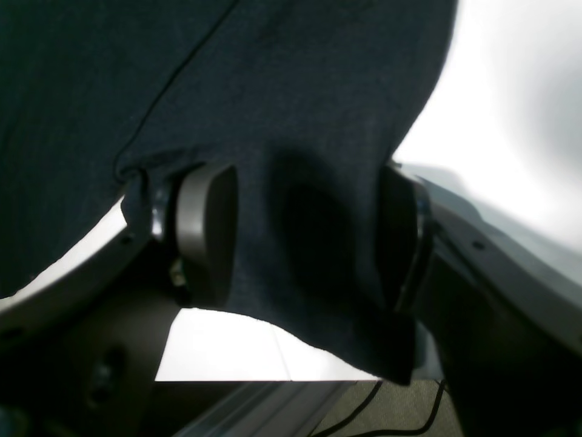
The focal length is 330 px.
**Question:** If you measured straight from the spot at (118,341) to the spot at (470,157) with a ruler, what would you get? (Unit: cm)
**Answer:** 11.9 cm

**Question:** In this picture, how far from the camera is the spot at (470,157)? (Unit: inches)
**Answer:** 4.5 in

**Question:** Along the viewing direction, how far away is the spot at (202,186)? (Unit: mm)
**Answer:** 84 mm

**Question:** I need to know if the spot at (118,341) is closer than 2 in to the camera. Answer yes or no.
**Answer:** no

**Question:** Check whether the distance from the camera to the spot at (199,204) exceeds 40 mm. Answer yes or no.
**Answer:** yes

